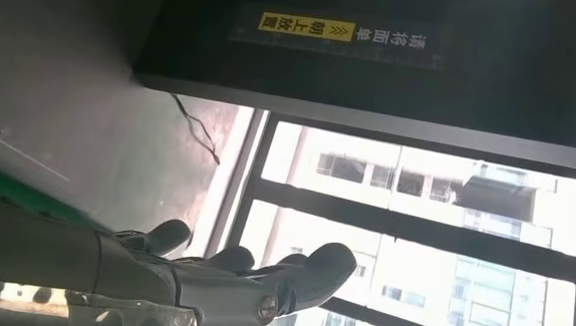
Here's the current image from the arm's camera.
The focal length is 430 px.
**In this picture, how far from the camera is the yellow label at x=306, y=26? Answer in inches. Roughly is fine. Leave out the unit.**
16

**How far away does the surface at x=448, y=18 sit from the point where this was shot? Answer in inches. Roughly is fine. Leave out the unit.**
15

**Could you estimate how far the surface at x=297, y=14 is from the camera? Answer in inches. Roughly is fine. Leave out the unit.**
16

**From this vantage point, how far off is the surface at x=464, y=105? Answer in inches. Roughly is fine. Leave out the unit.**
14

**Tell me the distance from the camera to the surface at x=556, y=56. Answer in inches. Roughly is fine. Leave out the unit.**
14

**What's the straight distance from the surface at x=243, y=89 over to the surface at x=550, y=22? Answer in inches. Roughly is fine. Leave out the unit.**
10

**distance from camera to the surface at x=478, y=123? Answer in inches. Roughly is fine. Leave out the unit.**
14

